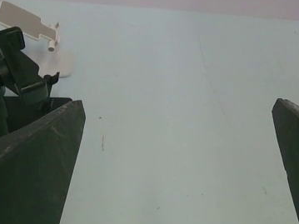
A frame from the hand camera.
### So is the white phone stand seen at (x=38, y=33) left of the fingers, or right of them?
Left

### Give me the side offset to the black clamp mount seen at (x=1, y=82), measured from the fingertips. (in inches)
Left: 7.1 inches

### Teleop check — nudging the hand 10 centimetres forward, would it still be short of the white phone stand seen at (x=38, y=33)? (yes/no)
Yes

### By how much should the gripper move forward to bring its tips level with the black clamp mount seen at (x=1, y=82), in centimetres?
11.1 centimetres

